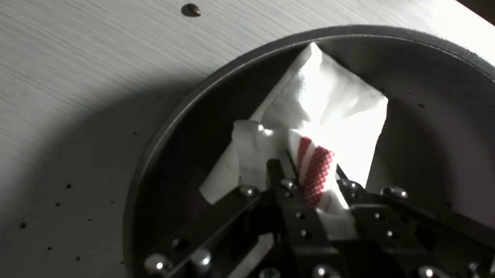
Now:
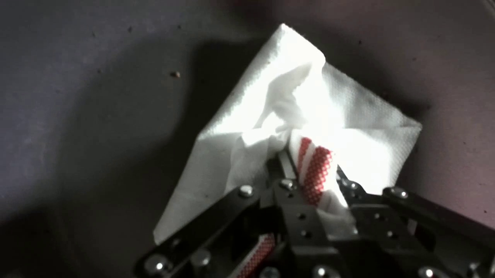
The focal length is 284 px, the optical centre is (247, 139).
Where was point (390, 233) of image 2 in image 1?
on the gripper
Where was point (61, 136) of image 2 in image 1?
hidden
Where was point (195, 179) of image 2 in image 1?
hidden
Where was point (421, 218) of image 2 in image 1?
on the gripper
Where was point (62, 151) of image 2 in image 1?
hidden
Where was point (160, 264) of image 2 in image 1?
on the gripper
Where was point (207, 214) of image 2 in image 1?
on the gripper
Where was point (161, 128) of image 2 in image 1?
hidden
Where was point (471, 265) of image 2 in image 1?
on the gripper
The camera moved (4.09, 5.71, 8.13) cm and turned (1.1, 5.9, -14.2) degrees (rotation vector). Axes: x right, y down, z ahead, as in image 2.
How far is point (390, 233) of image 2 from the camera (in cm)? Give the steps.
Same point in image 1: it moves with the camera, so can't triangulate
Depth ≈ 9.1 cm
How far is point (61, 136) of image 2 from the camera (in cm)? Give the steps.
Same point in image 1: hidden, so can't triangulate
Depth ≈ 17.0 cm
